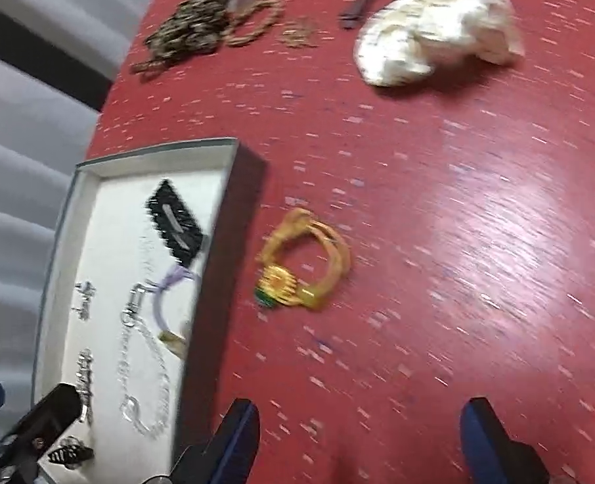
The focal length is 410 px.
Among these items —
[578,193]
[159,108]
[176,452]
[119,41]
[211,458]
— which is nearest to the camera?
[211,458]

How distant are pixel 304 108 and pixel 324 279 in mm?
125

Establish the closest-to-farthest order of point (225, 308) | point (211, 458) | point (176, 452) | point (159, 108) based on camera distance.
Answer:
point (211, 458) → point (176, 452) → point (225, 308) → point (159, 108)

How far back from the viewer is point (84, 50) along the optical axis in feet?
1.904

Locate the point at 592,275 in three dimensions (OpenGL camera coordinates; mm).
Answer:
(141, -11, -157)

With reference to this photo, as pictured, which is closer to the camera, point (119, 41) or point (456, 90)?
point (456, 90)

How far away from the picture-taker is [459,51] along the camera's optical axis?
0.191m

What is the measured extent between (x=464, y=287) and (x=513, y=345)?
1.49 inches

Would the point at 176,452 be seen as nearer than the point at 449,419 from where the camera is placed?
No

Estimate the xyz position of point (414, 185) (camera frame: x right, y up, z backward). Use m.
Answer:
(0.063, 0.032, -0.215)

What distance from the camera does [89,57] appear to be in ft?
1.974

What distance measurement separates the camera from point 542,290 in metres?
0.167

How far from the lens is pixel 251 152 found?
0.251 metres

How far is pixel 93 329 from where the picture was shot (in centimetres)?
31.5

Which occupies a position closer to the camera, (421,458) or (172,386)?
(421,458)

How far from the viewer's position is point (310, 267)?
23.1 cm

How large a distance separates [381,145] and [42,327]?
329 mm

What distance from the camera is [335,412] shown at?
20.0 centimetres

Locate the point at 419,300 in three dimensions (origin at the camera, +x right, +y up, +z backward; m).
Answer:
(0.061, -0.029, -0.196)

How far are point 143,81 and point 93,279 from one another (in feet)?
0.699

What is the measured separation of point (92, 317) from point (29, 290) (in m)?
0.261

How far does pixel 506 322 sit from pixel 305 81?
0.209m

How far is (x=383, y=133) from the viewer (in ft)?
0.767
